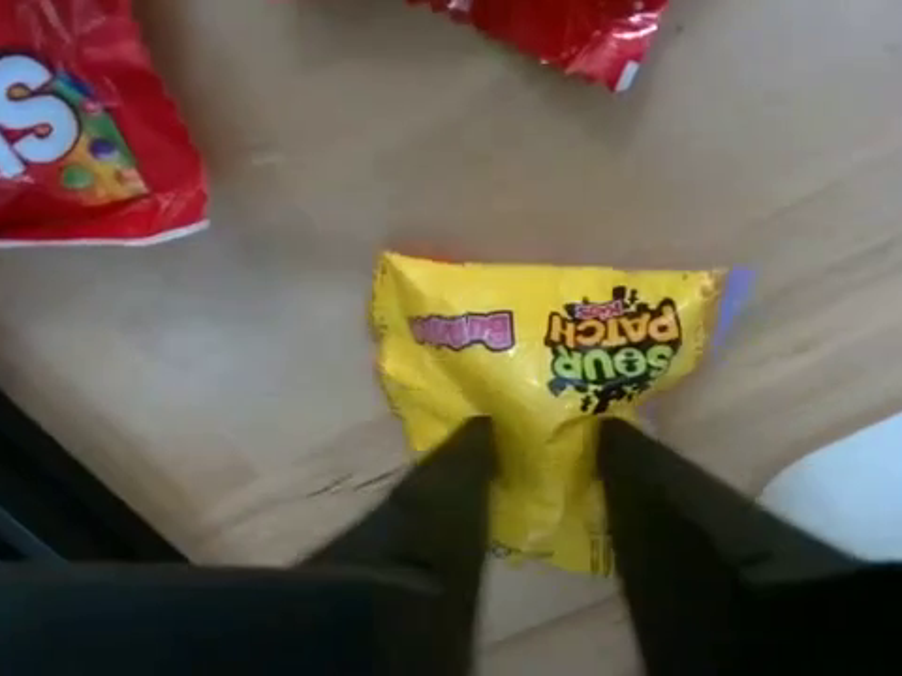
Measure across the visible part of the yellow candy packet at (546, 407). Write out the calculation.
Physical span ≈ 5.3 cm
Endpoints: (538, 557), (554, 268)
Apparent span = sqrt((554 - 538)^2 + (557 - 268)^2) = 289 px
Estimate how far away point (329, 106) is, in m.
0.103
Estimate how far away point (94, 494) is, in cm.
13.9
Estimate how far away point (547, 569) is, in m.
0.153
